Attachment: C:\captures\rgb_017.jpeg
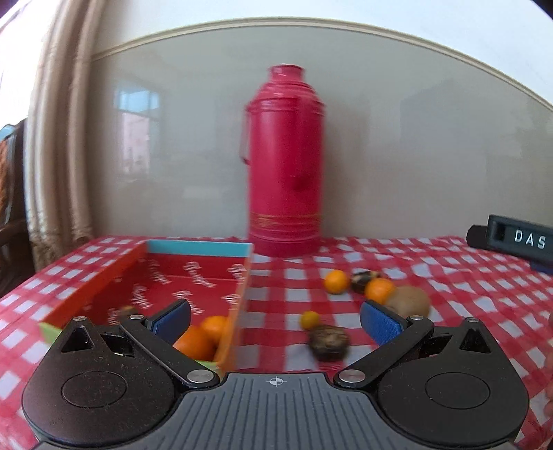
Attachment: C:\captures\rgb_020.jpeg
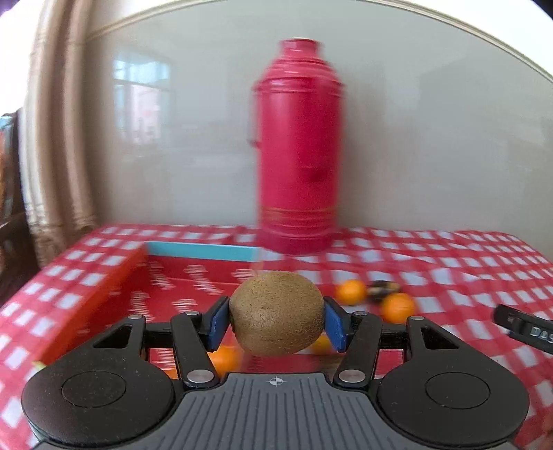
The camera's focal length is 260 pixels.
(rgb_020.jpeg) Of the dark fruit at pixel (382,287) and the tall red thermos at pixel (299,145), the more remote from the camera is the tall red thermos.
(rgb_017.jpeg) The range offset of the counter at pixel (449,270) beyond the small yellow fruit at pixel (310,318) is 11.8 centimetres.
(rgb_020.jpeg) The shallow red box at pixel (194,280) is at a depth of 35.2 centimetres.
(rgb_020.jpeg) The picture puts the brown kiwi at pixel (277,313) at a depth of 11.5 centimetres.
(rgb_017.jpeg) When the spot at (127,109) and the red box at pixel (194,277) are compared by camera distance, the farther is the spot at (127,109).
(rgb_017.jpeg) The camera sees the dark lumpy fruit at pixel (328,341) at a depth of 21.6 centimetres.
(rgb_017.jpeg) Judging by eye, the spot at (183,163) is 58.2 centimetres from the camera.
